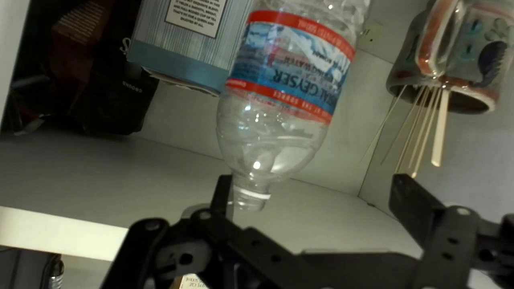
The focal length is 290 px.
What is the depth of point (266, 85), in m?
0.140
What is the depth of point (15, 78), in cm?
24.2
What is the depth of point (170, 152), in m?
0.339
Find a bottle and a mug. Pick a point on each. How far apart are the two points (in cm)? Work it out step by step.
Bottle: at (279, 97), depth ≈ 13.9 cm
Mug: at (454, 58), depth ≈ 20.2 cm
Difference in the image plane ≈ 12.9 cm
Depth difference = 20.2 - 13.9 = 6.3 cm
Distance = √(difference in the image plane² + depth difference²) = √(12.9² + 6.3²) = 14.4 cm
